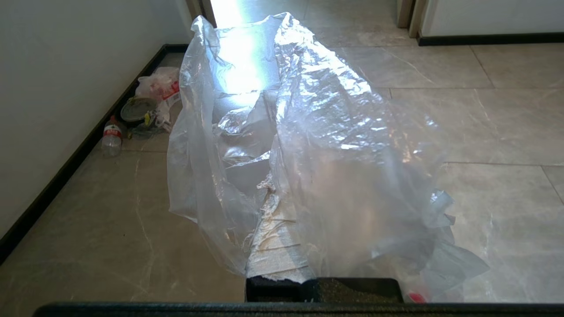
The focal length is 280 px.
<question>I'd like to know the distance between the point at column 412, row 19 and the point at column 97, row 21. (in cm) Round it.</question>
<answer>146 centimetres</answer>
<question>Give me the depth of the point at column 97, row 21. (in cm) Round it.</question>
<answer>115 centimetres</answer>
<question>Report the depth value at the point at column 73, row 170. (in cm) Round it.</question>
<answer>105 centimetres</answer>
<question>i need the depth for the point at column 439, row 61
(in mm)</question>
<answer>1315 millimetres</answer>
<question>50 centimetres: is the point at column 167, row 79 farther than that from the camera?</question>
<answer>Yes</answer>
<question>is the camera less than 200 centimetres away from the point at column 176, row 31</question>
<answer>Yes</answer>
